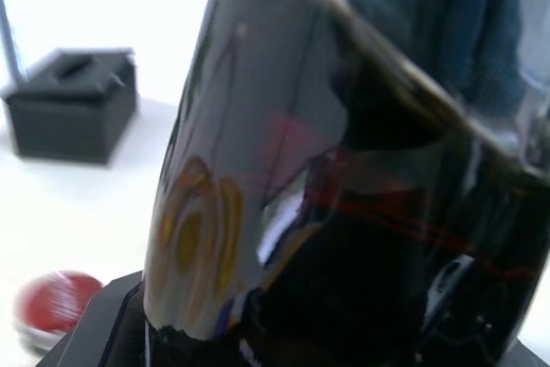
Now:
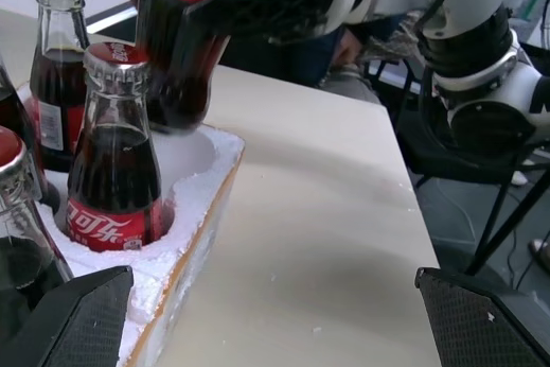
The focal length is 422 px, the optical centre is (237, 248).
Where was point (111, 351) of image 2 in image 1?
on the gripper
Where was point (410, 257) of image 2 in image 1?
out of view
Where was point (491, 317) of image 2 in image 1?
on the gripper
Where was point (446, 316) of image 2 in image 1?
on the gripper
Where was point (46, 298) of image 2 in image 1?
on the gripper
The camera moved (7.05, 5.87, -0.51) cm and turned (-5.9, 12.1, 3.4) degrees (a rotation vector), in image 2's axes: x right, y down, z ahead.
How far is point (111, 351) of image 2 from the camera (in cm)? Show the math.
Match in image 1: it moves with the camera, so can't triangulate
Depth by eye ≈ 8.8 cm
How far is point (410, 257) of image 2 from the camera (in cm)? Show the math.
Match in image 1: out of view, so can't triangulate
Depth by eye ≈ 41.5 cm
